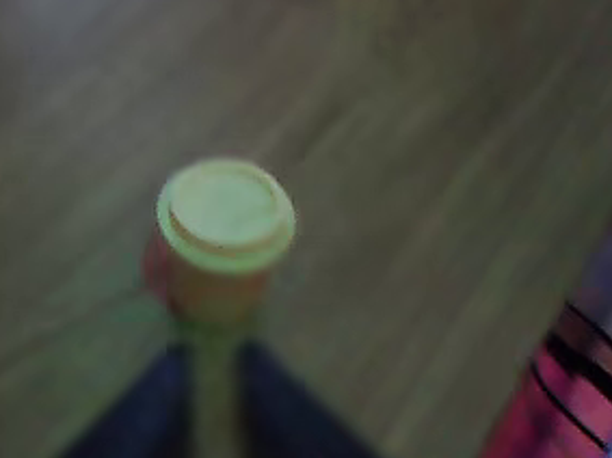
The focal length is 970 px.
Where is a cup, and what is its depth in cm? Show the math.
Location: (225, 219)
Endpoints: (218, 158), (240, 320)
Apparent span = sqrt((240 - 218)**2 + (320 - 158)**2) = 163 px
Actual span ~ 4.7 cm
Depth = focal length * actual span / apparent span = 970 * 4.7 / 163 = 28.0 cm
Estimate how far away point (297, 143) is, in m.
0.329
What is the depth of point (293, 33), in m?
0.369
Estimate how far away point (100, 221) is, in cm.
30.1
